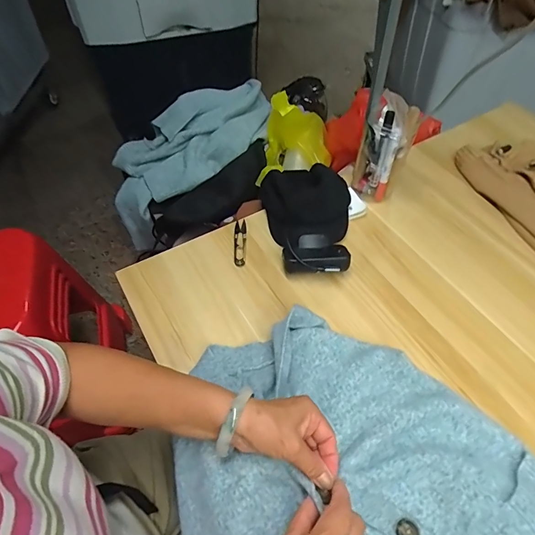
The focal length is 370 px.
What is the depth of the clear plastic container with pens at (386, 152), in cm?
65.3
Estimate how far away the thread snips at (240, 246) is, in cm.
63.1
